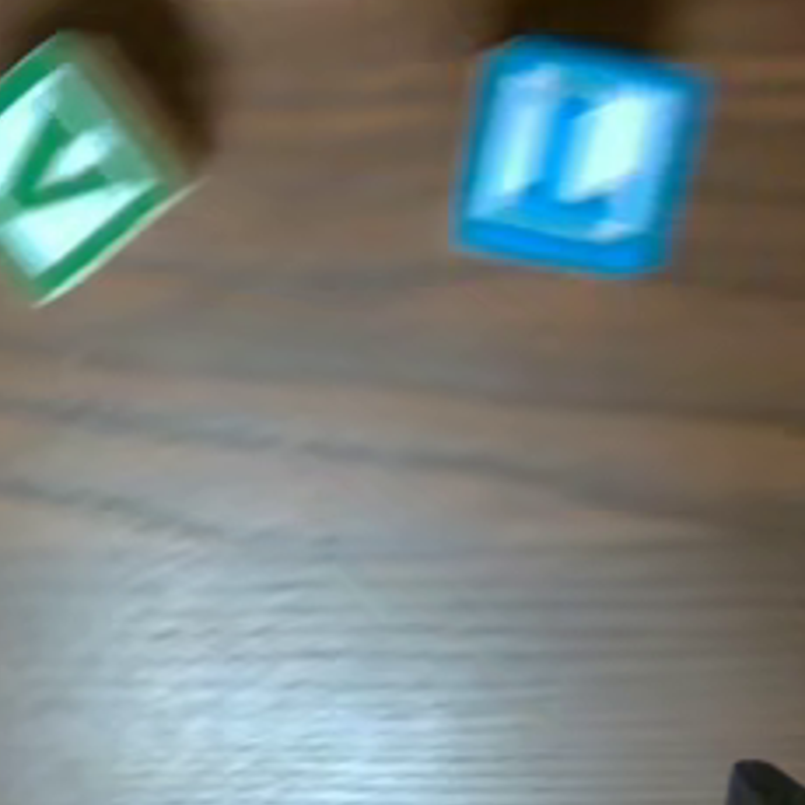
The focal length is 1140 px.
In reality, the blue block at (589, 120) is 34 mm wide.
